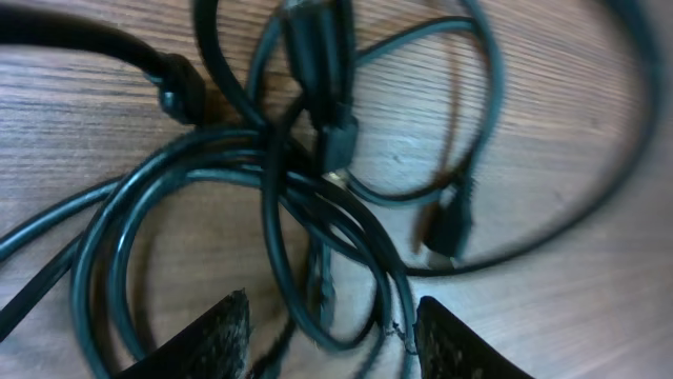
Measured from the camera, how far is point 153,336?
0.133 metres

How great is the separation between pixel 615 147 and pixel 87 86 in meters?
0.332

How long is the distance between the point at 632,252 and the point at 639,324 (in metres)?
0.134

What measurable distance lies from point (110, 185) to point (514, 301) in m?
0.264

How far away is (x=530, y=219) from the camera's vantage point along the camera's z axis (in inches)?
9.15

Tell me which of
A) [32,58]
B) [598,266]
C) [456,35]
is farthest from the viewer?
[598,266]

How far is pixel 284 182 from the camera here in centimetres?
12.3

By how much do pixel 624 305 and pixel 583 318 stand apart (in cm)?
8.1

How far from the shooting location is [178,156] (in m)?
0.114

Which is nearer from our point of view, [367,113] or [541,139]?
[367,113]

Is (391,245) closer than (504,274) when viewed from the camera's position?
Yes

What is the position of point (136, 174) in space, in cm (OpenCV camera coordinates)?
(-6.4, -0.5, 10.8)

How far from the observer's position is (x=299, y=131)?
0.453 ft

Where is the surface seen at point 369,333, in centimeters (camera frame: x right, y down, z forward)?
(1.8, 7.7, 18.5)

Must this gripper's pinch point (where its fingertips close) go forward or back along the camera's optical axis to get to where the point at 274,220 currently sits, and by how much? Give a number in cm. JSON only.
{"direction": "forward", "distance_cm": 2.0}

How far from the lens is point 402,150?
0.166 meters

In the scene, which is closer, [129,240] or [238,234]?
[129,240]

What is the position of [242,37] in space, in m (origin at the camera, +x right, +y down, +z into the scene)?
(-0.034, -0.054, 0.120)

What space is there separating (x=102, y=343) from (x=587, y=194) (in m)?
0.315

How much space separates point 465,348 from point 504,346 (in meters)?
0.242

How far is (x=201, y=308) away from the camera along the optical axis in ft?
0.458

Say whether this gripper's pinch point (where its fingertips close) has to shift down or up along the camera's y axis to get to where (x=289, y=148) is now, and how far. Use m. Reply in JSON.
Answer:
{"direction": "up", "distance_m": 0.049}

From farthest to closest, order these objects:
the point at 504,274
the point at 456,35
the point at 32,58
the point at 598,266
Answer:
the point at 598,266 → the point at 504,274 → the point at 456,35 → the point at 32,58

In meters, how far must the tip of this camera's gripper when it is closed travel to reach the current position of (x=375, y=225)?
0.052

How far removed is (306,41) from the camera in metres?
0.097

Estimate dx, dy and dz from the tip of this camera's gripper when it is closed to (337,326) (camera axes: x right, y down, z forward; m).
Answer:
(0.001, 0.037, 0.081)

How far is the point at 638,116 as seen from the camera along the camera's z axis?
264 millimetres
